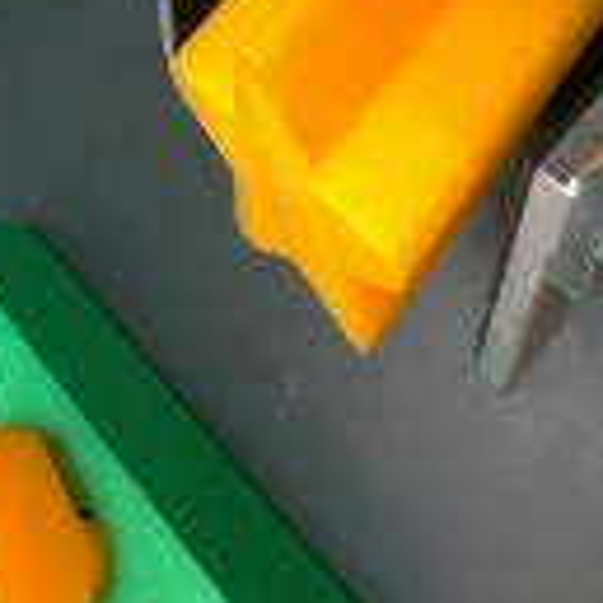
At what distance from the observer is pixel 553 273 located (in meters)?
0.12

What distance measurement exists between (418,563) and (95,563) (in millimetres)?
103

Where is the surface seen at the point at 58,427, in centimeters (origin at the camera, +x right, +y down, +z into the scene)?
(-8.4, 3.3, 25.0)

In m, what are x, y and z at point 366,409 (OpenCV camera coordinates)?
(0.022, 0.027, 0.245)

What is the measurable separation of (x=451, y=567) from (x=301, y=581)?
0.05 metres

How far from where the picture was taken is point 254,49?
0.343 feet

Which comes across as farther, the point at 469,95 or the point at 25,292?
the point at 25,292

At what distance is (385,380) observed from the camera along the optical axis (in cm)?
24.1

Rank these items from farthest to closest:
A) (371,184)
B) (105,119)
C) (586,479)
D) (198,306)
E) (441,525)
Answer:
(105,119)
(198,306)
(441,525)
(586,479)
(371,184)

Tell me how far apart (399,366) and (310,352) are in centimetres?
3.4

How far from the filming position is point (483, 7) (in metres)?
0.12

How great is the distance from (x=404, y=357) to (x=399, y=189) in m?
0.13

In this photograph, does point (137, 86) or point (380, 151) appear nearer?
point (380, 151)

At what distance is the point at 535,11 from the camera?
121 mm

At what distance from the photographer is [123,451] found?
24.3 cm

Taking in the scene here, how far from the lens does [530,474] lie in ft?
0.71

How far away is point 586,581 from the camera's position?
209 millimetres

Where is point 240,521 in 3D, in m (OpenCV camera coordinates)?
(-0.021, 0.056, 0.247)

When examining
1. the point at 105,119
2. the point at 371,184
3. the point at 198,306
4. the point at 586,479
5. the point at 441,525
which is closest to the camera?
the point at 371,184

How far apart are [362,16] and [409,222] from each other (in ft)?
0.08

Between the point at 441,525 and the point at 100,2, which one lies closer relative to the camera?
the point at 441,525

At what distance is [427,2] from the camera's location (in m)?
0.12

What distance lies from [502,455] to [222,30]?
0.454 feet
